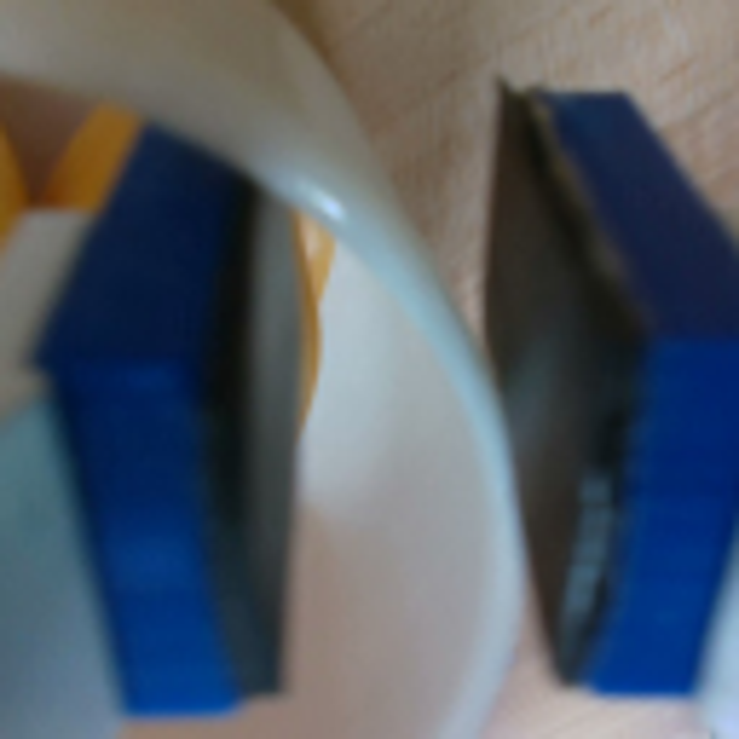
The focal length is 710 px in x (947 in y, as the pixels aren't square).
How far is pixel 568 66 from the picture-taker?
0.370 ft

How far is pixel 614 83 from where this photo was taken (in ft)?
0.37

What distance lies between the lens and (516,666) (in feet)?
0.62

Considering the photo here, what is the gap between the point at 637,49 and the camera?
11.1 cm

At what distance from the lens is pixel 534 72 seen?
0.370 feet
